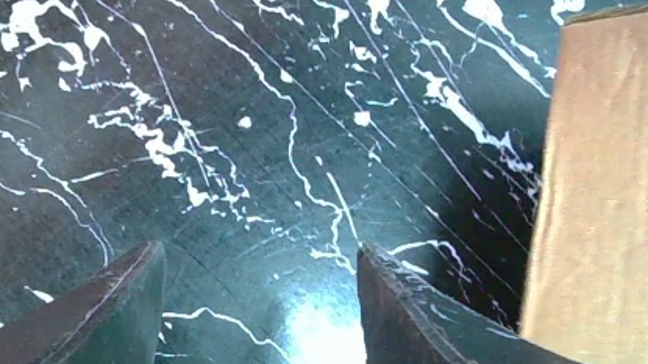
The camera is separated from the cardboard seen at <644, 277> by 15.4 cm.
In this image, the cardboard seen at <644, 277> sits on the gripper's right.
